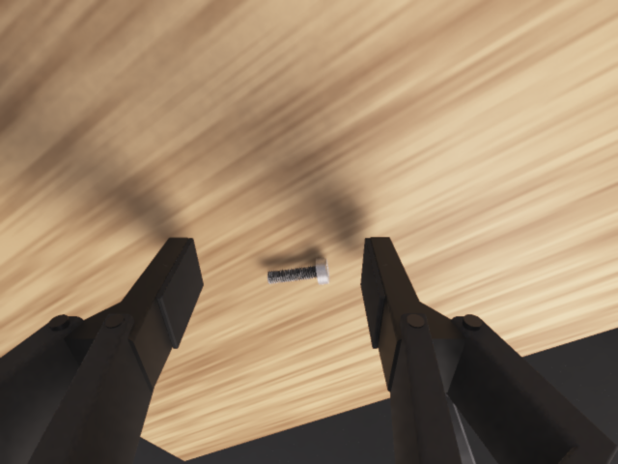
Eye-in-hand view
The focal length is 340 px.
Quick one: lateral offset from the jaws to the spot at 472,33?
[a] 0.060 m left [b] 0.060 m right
b
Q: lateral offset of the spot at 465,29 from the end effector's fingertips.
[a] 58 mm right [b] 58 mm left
a
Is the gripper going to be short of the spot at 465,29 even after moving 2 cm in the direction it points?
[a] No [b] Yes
a
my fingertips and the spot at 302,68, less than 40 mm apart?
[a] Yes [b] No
b
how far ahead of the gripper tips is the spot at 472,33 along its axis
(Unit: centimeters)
0.9 cm
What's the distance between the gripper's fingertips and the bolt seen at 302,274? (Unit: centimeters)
1.4 cm
